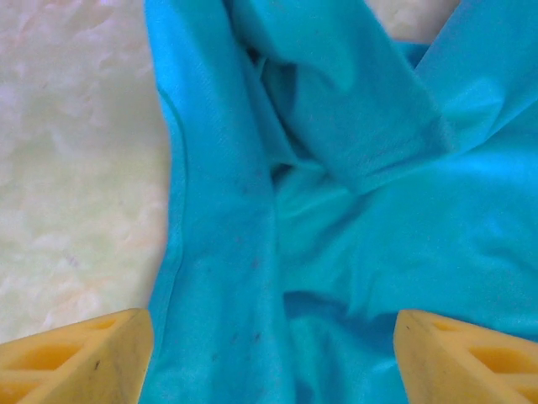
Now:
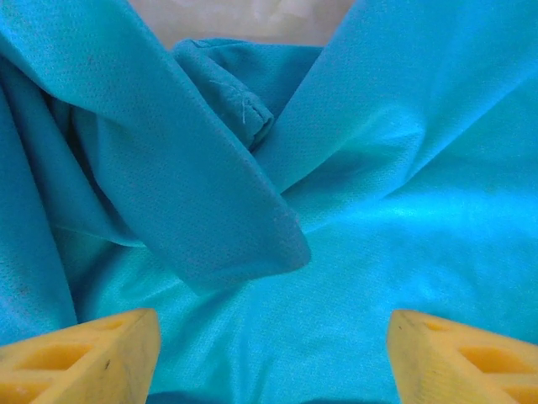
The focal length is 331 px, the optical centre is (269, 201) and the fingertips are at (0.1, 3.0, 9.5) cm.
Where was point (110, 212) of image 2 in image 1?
[291, 142]
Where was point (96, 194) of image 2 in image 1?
[284, 129]
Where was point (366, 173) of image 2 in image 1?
[457, 132]
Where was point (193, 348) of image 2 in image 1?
[325, 256]
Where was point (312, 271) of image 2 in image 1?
[412, 207]
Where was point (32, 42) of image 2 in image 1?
[280, 19]
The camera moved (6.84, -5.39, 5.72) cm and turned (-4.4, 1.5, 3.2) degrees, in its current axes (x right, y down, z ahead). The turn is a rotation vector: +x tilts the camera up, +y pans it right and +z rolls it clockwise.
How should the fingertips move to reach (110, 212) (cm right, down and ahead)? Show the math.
Same point in image 1: (291, 142)
Lens distortion: small
Without the rotation = (291, 142) rotated by (4.4, -1.5, -3.2) degrees = (279, 115)
Parallax in x = 279 - 110 = 169 px
Pixels from centre = 279 - 269 = 10 px
Depth = (focal length * move right - pixels from centre * move ahead) / parallax = (331 * 6.84 - 10 * 5.72) / 169 = (2264.04 - 57.2) / 169 = 2206.84 / 169 = 13.1 cm
Right of the camera = (x - centre x) * depth / focal length = (110 - 269) * 13.1 / 331 = -6.3 cm
Down from the camera = (y - centre y) * depth / focal length = (212 - 201) * 13.1 / 331 = 0.4 cm
Offset = (right, down, depth) - fingertips = (-6.3, 0.4, 13.1) - (0.1, 3.0, 9.5) = (-6.4, -2.6, 3.6) cm
Between the fingers? no
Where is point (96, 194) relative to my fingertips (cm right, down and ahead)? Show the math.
Same point in image 1: (284, 129)
Lens distortion: small
Without the rotation = (284, 129) rotated by (4.4, -1.5, -3.2) degrees = (271, 101)
Parallax in x = 271 - 96 = 175 px
Pixels from centre = 271 - 269 = 2 px
Depth = (focal length * move right - pixels from centre * move ahead) / parallax = (331 * 6.84 - 2 * 5.72) / 175 = (2264.04 - 11.44) / 175 = 2252.6 / 175 = 12.9 cm
Right of the camera = (x - centre x) * depth / focal length = (96 - 269) * 12.9 / 331 = -6.7 cm
Down from the camera = (y - centre y) * depth / focal length = (194 - 201) * 12.9 / 331 = -0.3 cm
Offset = (right, down, depth) - fingertips = (-6.7, -0.3, 12.9) - (0.1, 3.0, 9.5) = (-6.8, -3.3, 3.4) cm
Between the fingers? no
